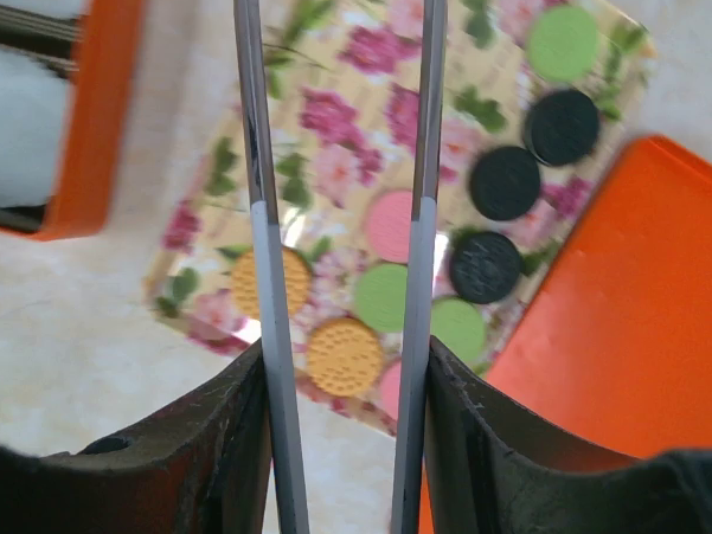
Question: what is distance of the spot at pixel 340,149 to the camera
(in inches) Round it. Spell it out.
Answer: Twelve inches.

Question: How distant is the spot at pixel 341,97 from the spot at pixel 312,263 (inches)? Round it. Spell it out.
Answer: Four inches.

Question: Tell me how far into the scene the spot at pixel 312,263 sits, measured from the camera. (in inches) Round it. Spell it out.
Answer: Thirteen inches.

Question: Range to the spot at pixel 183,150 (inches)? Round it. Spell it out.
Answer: Twelve inches.

